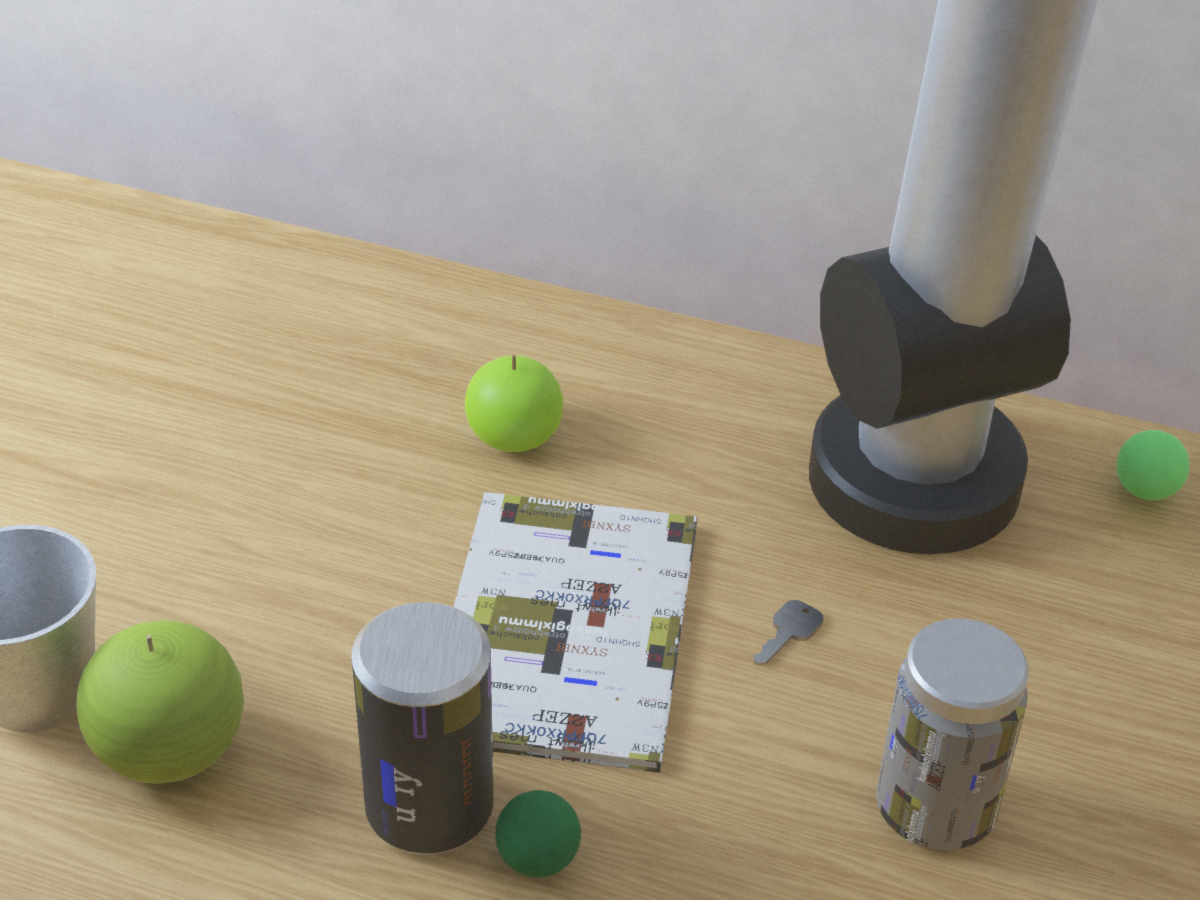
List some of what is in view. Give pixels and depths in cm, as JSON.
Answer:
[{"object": "ball", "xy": [1153, 465], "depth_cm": 116.6}, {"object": "key", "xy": [790, 628], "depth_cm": 110.3}]

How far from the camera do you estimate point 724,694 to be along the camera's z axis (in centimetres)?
107.0

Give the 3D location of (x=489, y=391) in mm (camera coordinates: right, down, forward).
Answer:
(-67, -35, 1179)

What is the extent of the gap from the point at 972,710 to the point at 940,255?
25.5 cm

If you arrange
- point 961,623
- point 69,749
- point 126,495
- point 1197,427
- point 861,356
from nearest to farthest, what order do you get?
point 961,623
point 69,749
point 861,356
point 126,495
point 1197,427

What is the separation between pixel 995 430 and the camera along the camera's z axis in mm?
1186

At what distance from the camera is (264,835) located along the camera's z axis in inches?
39.05

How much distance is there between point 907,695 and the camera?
94.5cm

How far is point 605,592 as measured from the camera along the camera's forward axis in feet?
3.650

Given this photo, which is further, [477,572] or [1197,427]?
[1197,427]

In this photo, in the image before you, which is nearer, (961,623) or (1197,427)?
(961,623)

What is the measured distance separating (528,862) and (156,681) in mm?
205

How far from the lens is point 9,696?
1.011m

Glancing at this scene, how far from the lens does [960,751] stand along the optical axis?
93.7 centimetres

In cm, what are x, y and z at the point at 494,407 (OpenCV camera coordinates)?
(-6.4, -2.6, 117.6)

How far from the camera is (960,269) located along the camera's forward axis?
1040 mm

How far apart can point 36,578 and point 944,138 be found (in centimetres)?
53.3

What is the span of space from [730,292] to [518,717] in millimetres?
487
